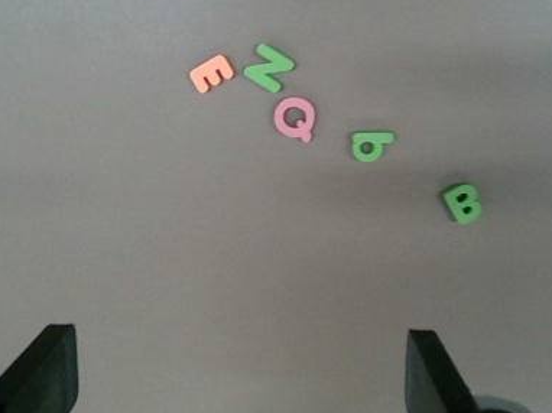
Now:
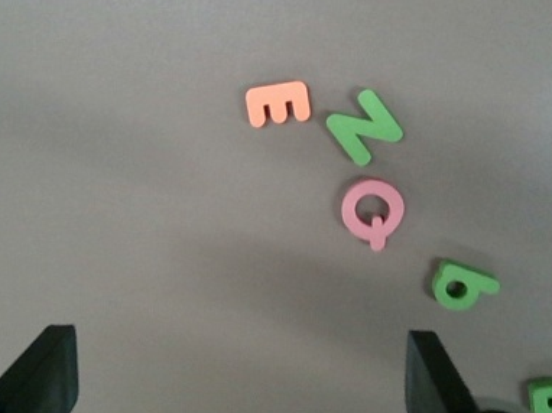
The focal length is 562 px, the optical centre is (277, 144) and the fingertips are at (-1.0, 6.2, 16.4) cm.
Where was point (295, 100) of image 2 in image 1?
[221, 67]
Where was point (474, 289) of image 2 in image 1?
[378, 143]
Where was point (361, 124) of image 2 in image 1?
[266, 66]
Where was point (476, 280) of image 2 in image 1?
[378, 137]
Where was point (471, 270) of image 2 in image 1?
[374, 132]
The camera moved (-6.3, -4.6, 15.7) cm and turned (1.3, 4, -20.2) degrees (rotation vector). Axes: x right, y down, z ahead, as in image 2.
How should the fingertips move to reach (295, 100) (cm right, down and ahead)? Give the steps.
In image 1: (221, 67)
Lens distortion: small
Corrected for the turn = (221, 67) rotated by (-1.3, -4, 20.2) degrees = (210, 58)
Disparity in x = 210 - 295 = -85 px
Pixels from centre = 210 - 277 = -67 px
Depth = (focal length * move right - pixels from centre * move ahead) / disparity = (562 * (-6.3) - (-67) * 15.7) / (-85) = (-3540.6 - (-1051.9)) / (-85) = -2488.7 / (-85) = 29.3 cm
Right of the camera = (x - centre x) * depth / focal length = (295 - 277) * 29.3 / 562 = 0.9 cm
Down from the camera = (y - centre y) * depth / focal length = (100 - 144) * 29.3 / 562 = -2.3 cm
Offset = (right, down, depth) - fingertips = (0.9, -2.3, 29.3) - (-1.0, 6.2, 16.4) = (1.9, -8.5, 12.9) cm
Between the fingers? no
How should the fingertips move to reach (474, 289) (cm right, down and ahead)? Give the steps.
In image 1: (378, 143)
Lens distortion: small
Corrected for the turn = (378, 143) rotated by (-1.3, -4, 20.2) degrees = (331, 183)
Disparity in x = 331 - 474 = -143 px
Pixels from centre = 331 - 277 = 54 px
Depth = (focal length * move right - pixels from centre * move ahead) / disparity = (562 * (-6.3) - 54 * 15.7) / (-143) = (-3540.6 - 847.8) / (-143) = -4388.4 / (-143) = 30.7 cm
Right of the camera = (x - centre x) * depth / focal length = (474 - 277) * 30.7 / 562 = 10.8 cm
Down from the camera = (y - centre y) * depth / focal length = (289 - 144) * 30.7 / 562 = 7.9 cm
Offset = (right, down, depth) - fingertips = (10.8, 7.9, 30.7) - (-1.0, 6.2, 16.4) = (11.8, 1.7, 14.3) cm
Between the fingers? no
